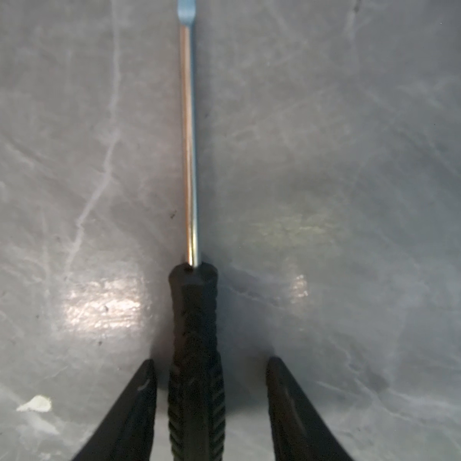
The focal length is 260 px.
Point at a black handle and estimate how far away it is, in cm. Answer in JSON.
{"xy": [196, 410], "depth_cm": 8.5}
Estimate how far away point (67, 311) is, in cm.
9.5
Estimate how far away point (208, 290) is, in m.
0.08
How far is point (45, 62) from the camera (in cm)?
7.8
